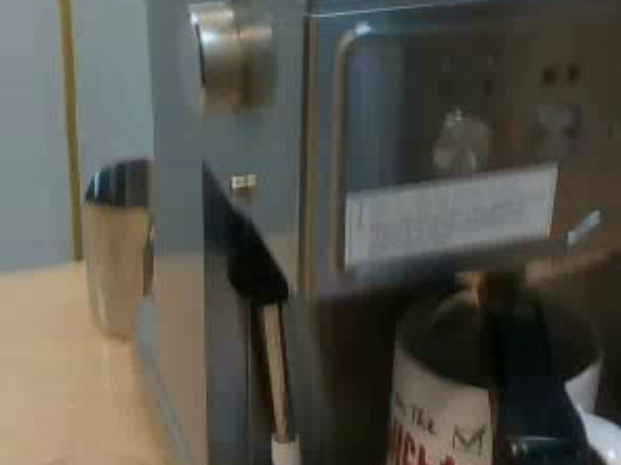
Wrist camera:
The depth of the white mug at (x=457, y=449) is 49.1 cm.
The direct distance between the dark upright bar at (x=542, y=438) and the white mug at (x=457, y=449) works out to 11.7 cm.
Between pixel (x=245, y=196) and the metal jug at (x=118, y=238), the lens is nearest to pixel (x=245, y=196).
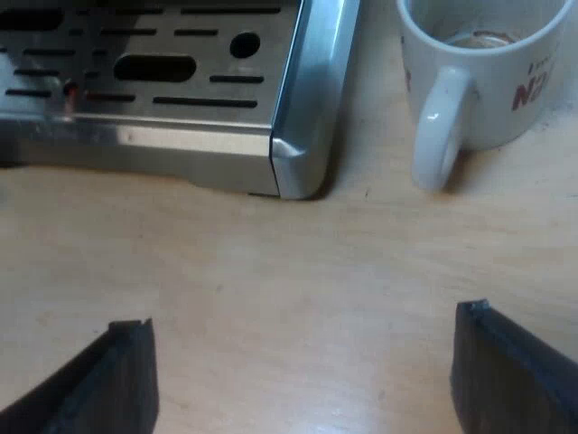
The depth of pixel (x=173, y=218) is 36.7 cm.
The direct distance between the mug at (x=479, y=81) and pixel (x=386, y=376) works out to 16.0 cm.
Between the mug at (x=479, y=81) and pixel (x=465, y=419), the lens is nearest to pixel (x=465, y=419).
